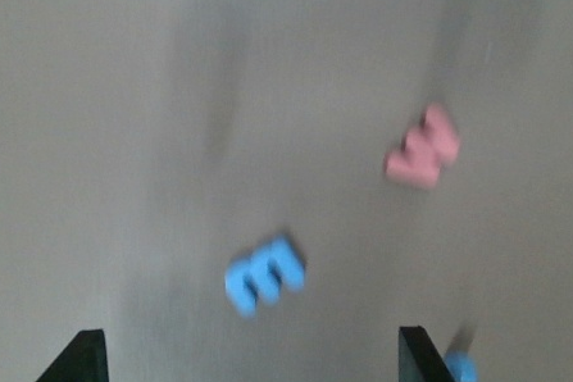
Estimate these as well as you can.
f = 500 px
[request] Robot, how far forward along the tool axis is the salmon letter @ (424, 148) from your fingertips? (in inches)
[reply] About 2.8 inches, forward only.
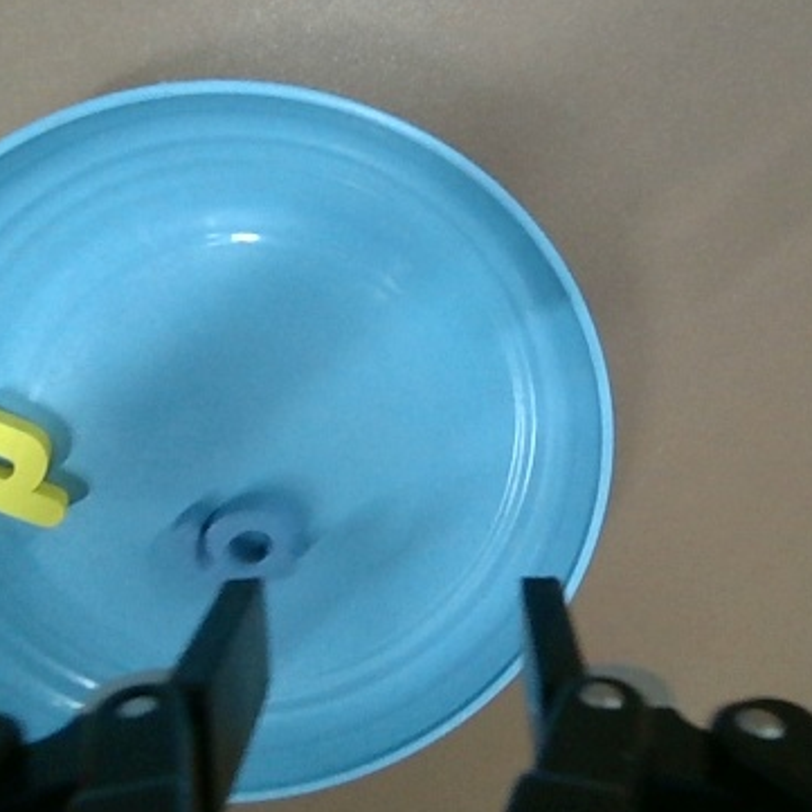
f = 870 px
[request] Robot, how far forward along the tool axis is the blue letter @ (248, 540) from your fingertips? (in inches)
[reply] About 3.3 inches, forward only.
